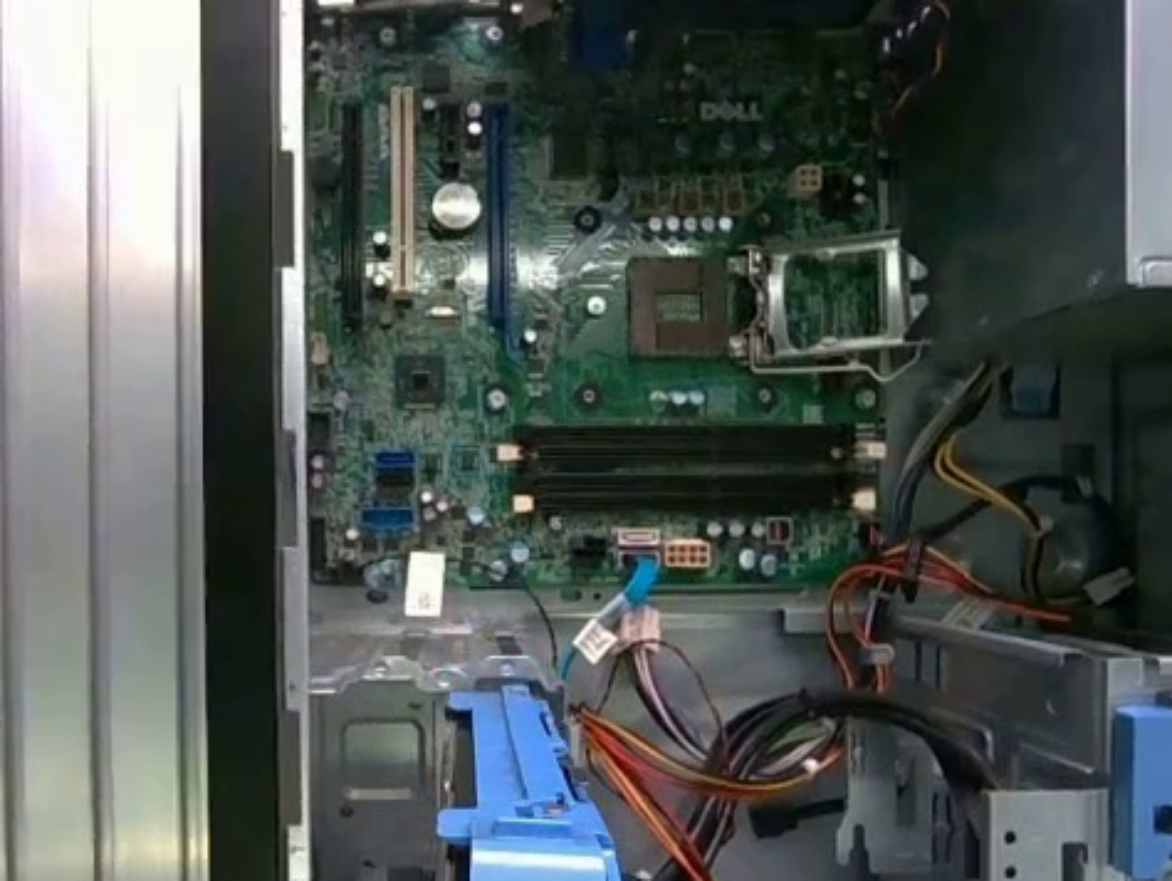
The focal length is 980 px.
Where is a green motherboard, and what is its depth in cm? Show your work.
Pixel: (540, 409)
Opposite edges: (597, 65), (597, 582)
Apparent size = 582 - 65 = 517 px
True size ≈ 21.9 cm
Depth = focal length * true size / apparent size = 980 * 21.9 / 517 = 41.5 cm
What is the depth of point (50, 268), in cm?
43.3
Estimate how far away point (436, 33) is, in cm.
41.2
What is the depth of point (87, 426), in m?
0.43
